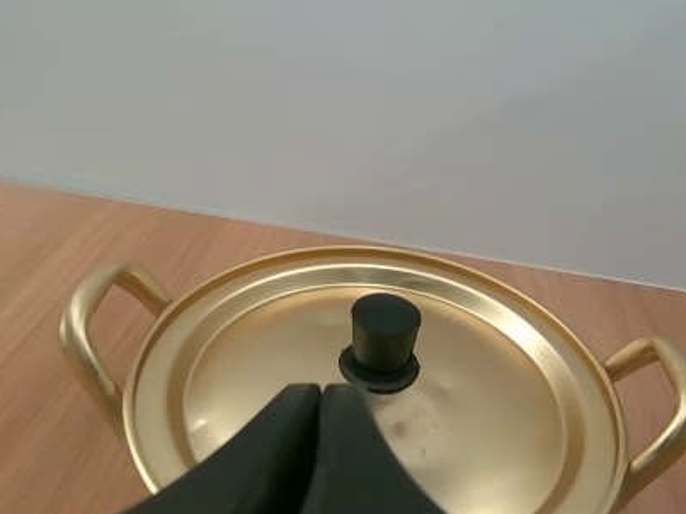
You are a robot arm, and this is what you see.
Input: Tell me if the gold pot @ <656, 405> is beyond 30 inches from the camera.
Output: no
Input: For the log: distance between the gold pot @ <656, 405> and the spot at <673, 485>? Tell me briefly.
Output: Roughly 2.0 inches.
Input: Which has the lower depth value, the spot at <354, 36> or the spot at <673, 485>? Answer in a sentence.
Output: It looks like the spot at <673, 485> is nearer.
